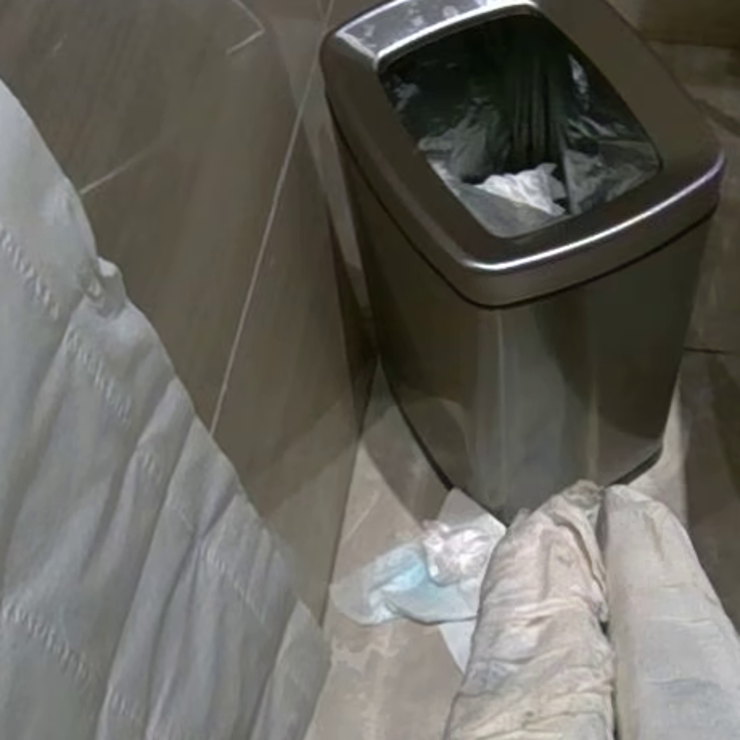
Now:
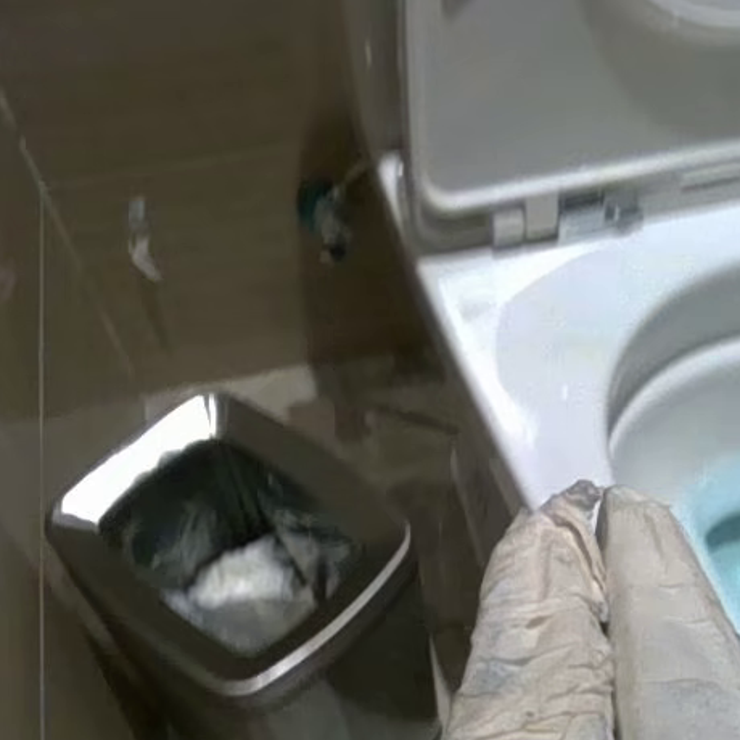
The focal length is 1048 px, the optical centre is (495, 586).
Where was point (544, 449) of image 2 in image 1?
out of view
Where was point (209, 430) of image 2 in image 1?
[524, 0]
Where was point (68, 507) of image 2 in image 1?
[350, 34]
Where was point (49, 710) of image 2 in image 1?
[270, 246]
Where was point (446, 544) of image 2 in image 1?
[726, 267]
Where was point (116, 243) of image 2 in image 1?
out of view
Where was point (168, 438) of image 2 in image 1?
out of view
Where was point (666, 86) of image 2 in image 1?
out of view
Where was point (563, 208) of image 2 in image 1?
out of view
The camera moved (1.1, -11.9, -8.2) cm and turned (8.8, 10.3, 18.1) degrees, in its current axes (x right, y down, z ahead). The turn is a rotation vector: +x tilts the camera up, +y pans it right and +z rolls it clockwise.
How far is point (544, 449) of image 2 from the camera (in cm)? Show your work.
Match in image 1: out of view, so can't triangulate
Depth by eye: about 57.8 cm
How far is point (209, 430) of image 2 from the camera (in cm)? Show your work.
Match in image 1: (524, 0)
Lens distortion: small
With the camera's turn undone = (524, 0) rotated by (-8.8, -10.3, -18.1) degrees = (189, 230)
Disparity in y = 230 - 430 = -200 px
Pixels from centre = 230 - 586 = -356 px
Depth = (focal length * move down - pixels from centre * move ahead) / disparity = (1048 * (-11.9) - (-356) * (-8.2)) / (-200) = (-12471.2 - 2919.2) / (-200) = -15390.4 / (-200) = 77.0 cm
